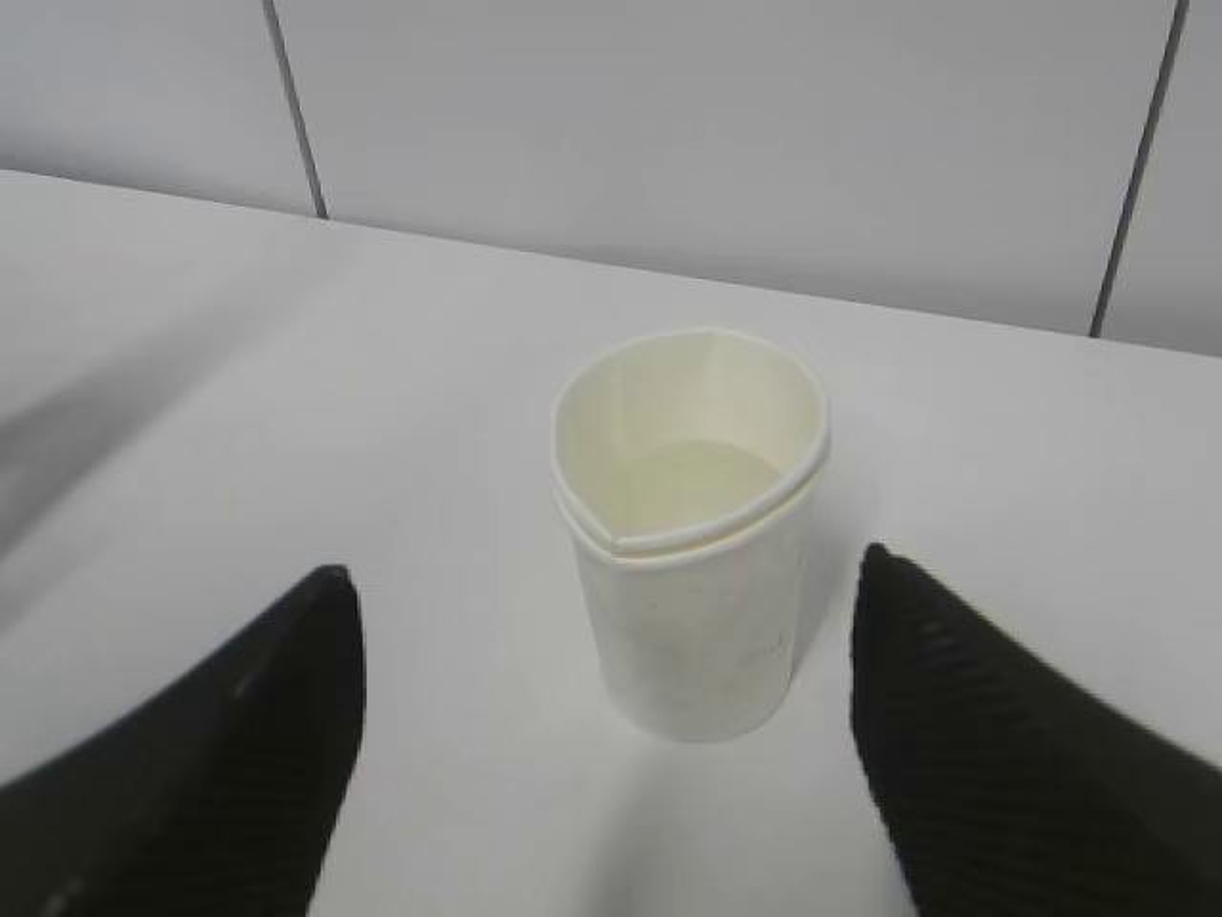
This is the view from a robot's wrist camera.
the cup max extent (metres):
0.11
the cup depth (metres):
0.26
